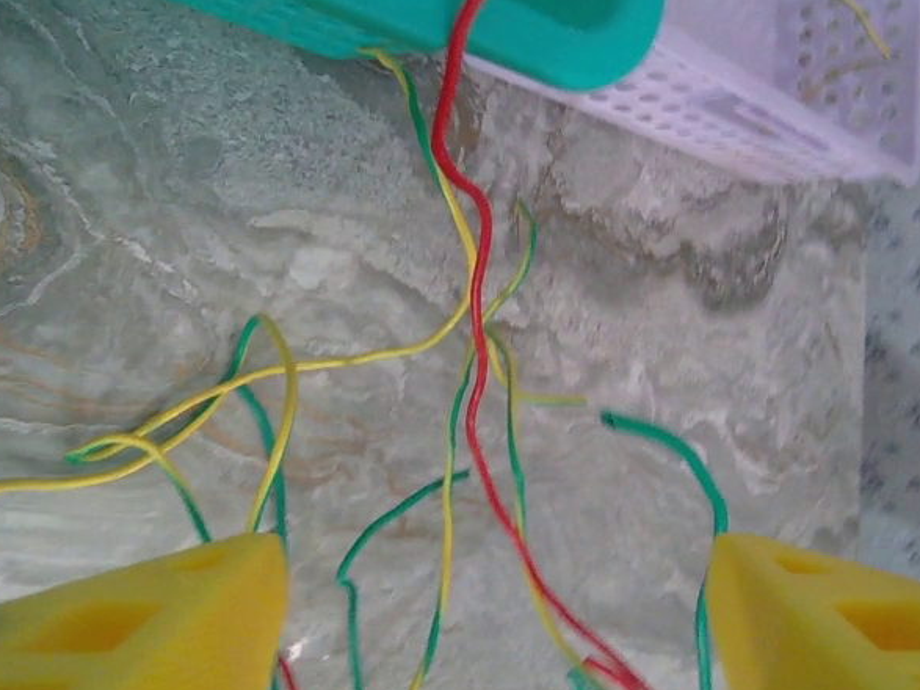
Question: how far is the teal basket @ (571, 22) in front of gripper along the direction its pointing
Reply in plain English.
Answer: The axial distance from the jaws to the teal basket @ (571, 22) is 9.5 centimeters.

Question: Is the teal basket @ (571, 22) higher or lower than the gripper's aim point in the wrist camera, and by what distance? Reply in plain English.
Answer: The vertical component of the teal basket @ (571, 22)'s offset from the gripper axis, in the wrist image, is 7.6 centimeters up.

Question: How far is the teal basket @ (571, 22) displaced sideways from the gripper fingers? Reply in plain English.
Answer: Taken left-right from the claw, the teal basket @ (571, 22) is located 1.8 centimeters right.

